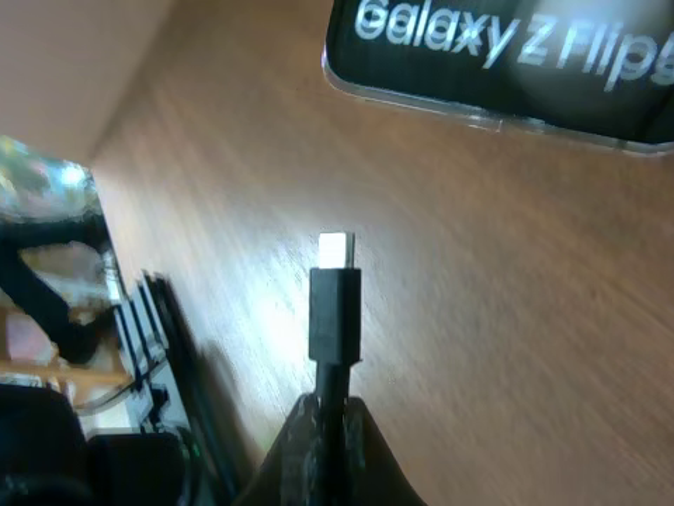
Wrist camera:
Relative to the camera, the spot at (61,444) sits at a depth of 25.3 centimetres.
By my estimate, the spot at (270,238) is 35.9 centimetres from the camera.
The spot at (354,182) lies at a distance from the spot at (315,104) of about 9.0 centimetres.
distance from the phone at (527,56) to the spot at (270,238) is roughly 29.1 centimetres
The depth at the phone at (527,56) is 8.3 centimetres.
The spot at (580,264) has a depth from the camera of 20.9 centimetres.
The camera is separated from the spot at (274,215) by 36.3 centimetres.
In this image, the spot at (315,104) is behind the spot at (354,182) by roughly 4.9 centimetres.
